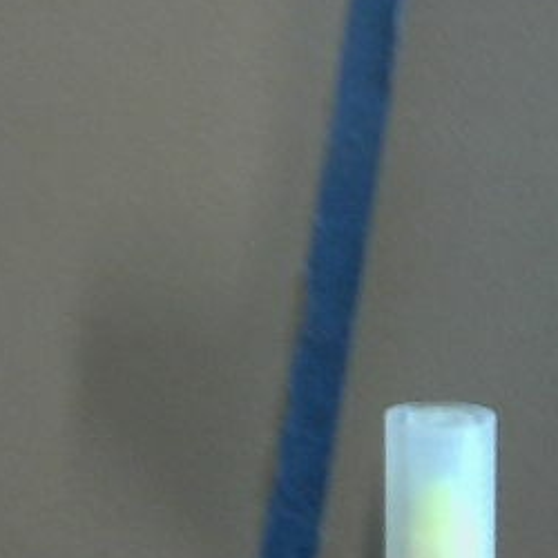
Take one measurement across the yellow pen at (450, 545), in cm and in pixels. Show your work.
True span ≈ 1.5 cm
Opposite edges: (385, 545), (494, 545)
Apparent span = 494 − 385 = 109 px
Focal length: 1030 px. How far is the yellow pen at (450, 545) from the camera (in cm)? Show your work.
Depth = focal length × true span ÷ apparent span = 1030 × 1.5 ÷ 109 = 14.2 cm
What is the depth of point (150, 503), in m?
0.181
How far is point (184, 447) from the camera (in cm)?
18.1
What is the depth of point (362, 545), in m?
0.181
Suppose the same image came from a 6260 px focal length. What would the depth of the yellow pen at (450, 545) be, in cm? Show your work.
Depth = focal length × true span ÷ apparent span = 6260 × 1.5 ÷ 109 = 86.1 cm
